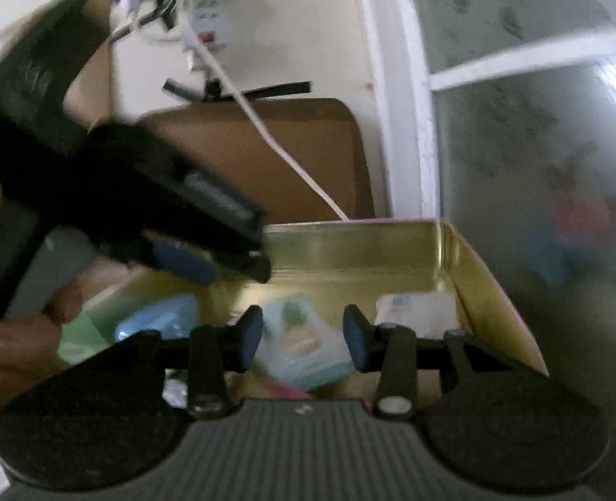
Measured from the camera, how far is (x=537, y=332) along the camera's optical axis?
10.33 inches

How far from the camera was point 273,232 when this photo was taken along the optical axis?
367mm

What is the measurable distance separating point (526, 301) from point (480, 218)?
118mm

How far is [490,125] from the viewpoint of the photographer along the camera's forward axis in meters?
0.283

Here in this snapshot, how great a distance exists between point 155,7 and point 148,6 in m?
0.014

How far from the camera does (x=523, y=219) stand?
26.9 cm

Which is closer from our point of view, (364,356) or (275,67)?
(364,356)

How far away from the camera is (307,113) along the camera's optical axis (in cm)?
39.5

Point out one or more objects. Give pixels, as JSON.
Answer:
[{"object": "tissue pack", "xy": [304, 346]}, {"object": "blue cloth", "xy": [161, 312]}]

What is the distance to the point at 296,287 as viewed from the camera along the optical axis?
13.53 inches

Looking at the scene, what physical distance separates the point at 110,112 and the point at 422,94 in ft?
1.502

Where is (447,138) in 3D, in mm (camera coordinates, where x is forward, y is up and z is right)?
(373, 149, 188)

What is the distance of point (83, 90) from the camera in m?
0.351

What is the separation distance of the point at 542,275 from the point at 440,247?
119mm

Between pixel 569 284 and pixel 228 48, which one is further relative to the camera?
pixel 228 48

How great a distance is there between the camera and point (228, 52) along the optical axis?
38.5 cm

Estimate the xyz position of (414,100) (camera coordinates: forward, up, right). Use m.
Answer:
(0.399, 0.215, 0.154)

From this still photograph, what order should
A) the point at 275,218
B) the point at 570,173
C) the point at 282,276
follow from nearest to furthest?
the point at 570,173 < the point at 282,276 < the point at 275,218
